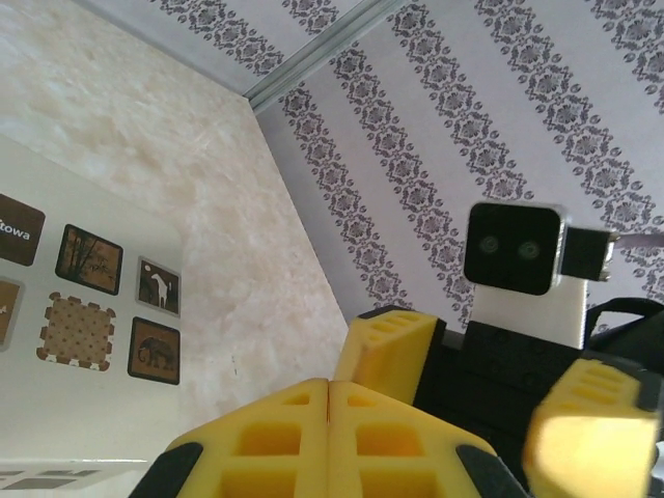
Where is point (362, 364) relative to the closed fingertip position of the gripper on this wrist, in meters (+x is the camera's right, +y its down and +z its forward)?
(0.012, 0.005, 0.048)

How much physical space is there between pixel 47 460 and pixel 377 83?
76.6 cm

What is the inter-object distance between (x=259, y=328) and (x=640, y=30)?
71.1 centimetres

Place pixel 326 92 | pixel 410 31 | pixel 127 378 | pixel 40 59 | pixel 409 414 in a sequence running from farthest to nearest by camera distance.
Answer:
pixel 326 92
pixel 410 31
pixel 40 59
pixel 127 378
pixel 409 414

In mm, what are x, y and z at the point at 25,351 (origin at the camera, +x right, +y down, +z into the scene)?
(-147, 48, 198)

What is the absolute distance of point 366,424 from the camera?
7.1 cm

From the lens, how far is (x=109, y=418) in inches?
8.59

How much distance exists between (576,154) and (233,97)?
606 millimetres

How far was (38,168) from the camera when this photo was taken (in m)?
0.25

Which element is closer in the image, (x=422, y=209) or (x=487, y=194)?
(x=487, y=194)

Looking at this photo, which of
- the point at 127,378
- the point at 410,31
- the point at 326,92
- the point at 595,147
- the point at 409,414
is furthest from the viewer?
the point at 326,92

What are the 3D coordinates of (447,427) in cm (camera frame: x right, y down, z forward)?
(2.1, 3.0, 6.9)

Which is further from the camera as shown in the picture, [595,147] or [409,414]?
[595,147]

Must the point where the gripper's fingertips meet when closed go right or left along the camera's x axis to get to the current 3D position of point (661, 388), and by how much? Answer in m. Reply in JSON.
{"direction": "right", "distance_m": 0.109}

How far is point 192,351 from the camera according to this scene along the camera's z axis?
1.321 ft

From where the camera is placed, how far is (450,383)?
19.7 centimetres

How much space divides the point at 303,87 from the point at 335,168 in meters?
0.19

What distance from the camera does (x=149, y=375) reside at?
0.25 m

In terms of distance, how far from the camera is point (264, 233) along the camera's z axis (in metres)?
0.63

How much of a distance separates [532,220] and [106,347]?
237 mm

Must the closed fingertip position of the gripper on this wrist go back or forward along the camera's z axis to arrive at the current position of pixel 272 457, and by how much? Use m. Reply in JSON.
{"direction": "back", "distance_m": 0.033}

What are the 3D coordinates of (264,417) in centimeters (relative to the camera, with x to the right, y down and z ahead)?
(-1.1, 2.9, 7.2)

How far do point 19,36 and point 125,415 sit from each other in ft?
1.31

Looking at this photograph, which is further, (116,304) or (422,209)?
(422,209)

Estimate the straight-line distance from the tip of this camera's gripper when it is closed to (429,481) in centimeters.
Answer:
3.8

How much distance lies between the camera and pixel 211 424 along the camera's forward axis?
7.0cm

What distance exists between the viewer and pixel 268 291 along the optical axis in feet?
1.86
